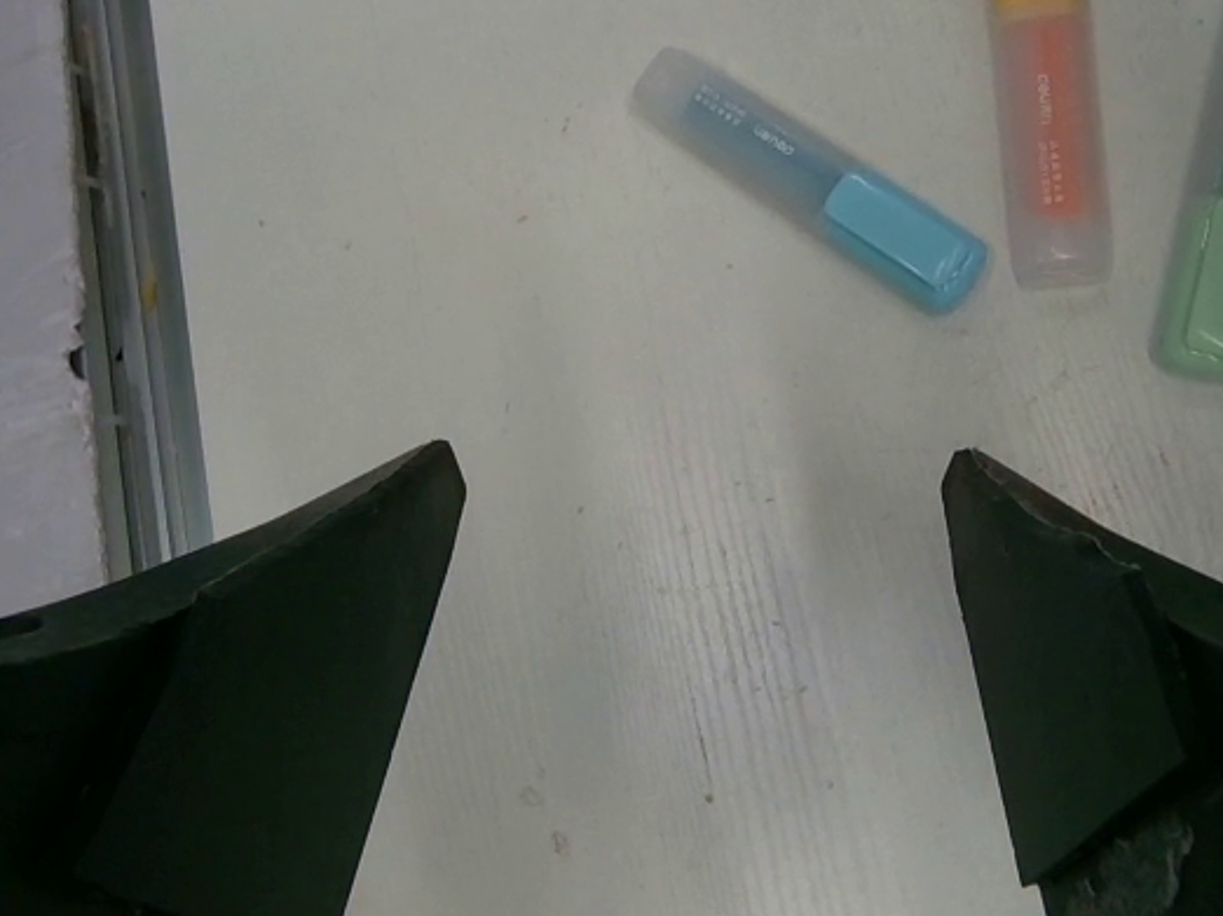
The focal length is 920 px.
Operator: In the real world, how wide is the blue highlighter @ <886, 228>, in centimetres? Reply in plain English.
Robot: Somewhere near 2.5 cm.
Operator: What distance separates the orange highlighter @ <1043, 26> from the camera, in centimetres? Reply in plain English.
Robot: It's roughly 24.8 cm from the lens.
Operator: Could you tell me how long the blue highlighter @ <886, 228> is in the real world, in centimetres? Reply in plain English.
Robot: Probably 11.8 cm.
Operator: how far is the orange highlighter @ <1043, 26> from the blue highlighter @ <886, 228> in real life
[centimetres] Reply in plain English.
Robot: It comes to 6.9 cm.
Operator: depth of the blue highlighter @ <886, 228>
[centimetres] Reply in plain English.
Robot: It's 25.1 cm away.
